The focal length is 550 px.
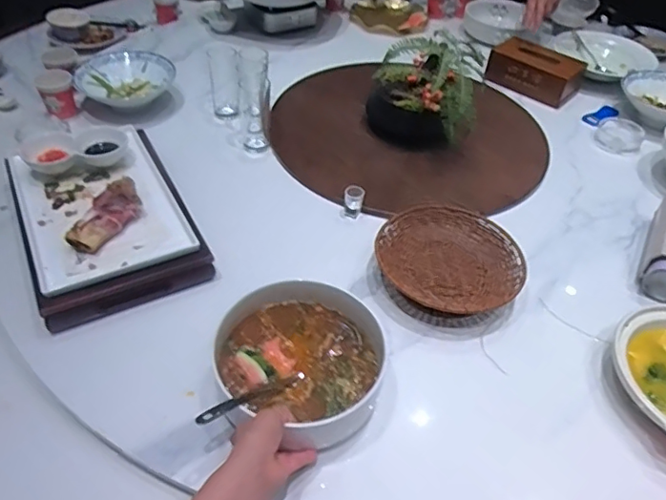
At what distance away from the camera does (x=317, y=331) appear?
31.09 inches

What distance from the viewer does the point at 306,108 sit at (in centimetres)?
124.9

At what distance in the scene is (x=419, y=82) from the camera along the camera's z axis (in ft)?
3.797

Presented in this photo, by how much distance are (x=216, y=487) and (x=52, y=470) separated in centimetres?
40.7

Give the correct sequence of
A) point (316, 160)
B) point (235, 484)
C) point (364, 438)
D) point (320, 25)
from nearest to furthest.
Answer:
1. point (235, 484)
2. point (364, 438)
3. point (316, 160)
4. point (320, 25)

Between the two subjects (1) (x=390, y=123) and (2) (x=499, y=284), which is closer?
(2) (x=499, y=284)

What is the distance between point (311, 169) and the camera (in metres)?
1.134

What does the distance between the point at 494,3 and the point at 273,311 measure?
1.411m

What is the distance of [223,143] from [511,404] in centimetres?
77.4

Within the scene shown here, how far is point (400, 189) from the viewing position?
113.0cm

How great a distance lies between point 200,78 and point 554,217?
2.826 ft

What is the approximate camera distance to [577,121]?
1.349 m

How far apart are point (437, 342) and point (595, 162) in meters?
0.665

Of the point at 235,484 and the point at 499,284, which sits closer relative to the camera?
the point at 235,484

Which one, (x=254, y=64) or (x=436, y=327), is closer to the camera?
(x=436, y=327)

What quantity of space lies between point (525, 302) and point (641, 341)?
17.6cm

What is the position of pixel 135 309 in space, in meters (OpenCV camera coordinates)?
(-0.310, 0.093, 0.853)

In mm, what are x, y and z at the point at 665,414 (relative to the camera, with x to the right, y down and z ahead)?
(452, 224, 740)

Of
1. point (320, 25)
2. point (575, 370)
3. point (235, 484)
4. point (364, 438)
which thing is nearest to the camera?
point (235, 484)

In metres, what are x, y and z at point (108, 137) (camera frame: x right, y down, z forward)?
(-0.417, -0.208, 1.011)

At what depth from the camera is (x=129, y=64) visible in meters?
1.270

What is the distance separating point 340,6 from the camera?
1.729m

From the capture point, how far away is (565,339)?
34.20 inches
